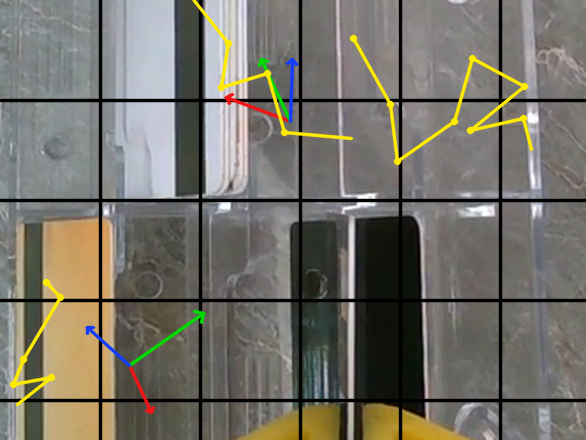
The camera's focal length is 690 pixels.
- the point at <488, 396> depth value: 218 millimeters.
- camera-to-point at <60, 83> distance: 196 millimeters.
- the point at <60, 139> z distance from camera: 196 millimeters.
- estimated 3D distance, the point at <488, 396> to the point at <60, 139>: 151 millimeters.
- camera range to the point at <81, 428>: 155 millimeters.
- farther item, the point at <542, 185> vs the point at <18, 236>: The point at <542, 185>.
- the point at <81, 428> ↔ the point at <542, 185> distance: 157 millimeters.
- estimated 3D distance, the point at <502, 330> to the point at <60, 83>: 153 millimeters.
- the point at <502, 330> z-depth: 219 millimeters.
